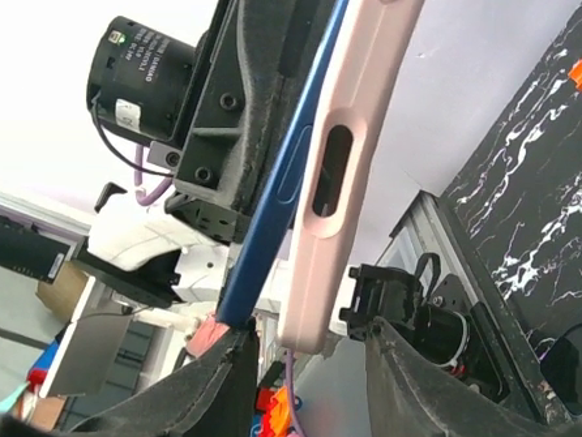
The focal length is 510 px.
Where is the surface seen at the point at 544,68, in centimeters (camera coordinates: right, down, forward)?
(31.7, -18.7, 63.7)

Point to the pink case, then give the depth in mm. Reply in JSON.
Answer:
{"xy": [342, 140], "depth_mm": 96}

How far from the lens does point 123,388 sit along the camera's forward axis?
99.11 inches

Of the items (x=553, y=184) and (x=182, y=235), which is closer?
(x=182, y=235)

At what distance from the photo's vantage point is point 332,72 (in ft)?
0.30

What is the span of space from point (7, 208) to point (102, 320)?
1.011ft

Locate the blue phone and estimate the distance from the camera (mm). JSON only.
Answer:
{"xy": [283, 204], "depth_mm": 109}

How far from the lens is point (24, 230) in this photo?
0.82m

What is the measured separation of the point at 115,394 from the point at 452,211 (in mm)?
2250

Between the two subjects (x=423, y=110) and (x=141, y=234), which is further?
(x=423, y=110)

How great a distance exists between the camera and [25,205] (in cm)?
79.9

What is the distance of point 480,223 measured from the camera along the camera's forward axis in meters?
0.63

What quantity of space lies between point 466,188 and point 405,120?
0.451 ft

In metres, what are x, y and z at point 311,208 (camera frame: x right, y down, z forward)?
(0.004, -0.002, 0.103)

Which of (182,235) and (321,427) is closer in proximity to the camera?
(182,235)

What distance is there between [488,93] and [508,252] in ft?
0.89

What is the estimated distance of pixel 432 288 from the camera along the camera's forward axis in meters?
0.66

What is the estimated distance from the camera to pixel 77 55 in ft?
2.35

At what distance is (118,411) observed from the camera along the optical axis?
0.08 meters
